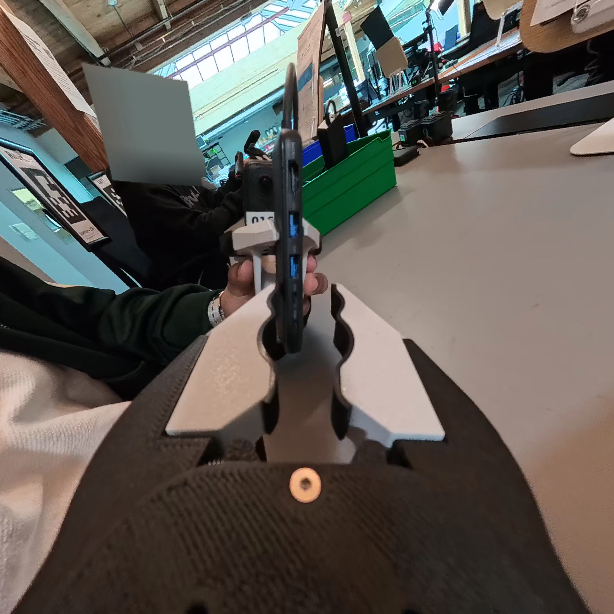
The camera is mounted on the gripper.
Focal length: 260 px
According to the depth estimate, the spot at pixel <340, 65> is 138.6 centimetres from the camera.
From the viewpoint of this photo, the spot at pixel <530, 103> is 55.1 centimetres away.
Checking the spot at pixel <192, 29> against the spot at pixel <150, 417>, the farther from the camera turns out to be the spot at pixel <192, 29>.
